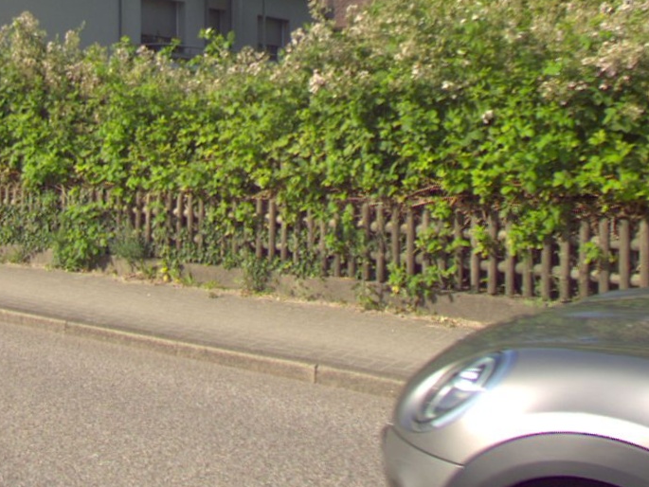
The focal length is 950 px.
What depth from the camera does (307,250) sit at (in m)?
7.46

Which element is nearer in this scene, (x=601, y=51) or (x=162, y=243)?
(x=601, y=51)

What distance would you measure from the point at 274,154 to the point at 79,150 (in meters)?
2.22

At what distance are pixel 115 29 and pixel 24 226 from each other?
9.67 metres

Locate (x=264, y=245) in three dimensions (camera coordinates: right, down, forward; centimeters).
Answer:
(-47, 3, 763)

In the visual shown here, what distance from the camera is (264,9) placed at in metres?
22.8

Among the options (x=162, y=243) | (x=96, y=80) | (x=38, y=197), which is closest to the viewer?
(x=162, y=243)

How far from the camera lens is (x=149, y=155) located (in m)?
8.17

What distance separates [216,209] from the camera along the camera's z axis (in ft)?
25.8

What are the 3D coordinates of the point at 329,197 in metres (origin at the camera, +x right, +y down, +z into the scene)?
(0.02, -0.33, 7.34)

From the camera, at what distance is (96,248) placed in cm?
840

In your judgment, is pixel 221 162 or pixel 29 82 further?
pixel 29 82

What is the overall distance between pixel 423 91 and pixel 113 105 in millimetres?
3424

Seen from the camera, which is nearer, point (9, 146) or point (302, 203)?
point (302, 203)

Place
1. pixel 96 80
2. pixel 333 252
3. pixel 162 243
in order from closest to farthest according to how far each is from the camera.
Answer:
pixel 333 252 → pixel 162 243 → pixel 96 80

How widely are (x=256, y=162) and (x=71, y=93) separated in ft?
8.54

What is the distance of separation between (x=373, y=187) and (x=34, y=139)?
11.8 ft

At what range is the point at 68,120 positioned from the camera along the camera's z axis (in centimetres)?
875

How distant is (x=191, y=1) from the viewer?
2003 cm

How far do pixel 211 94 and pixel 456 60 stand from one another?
8.97 ft

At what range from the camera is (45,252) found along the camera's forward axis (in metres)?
8.80

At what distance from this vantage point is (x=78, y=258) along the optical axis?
8319 millimetres

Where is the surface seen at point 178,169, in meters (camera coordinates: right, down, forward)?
(-1.23, -0.60, 8.08)
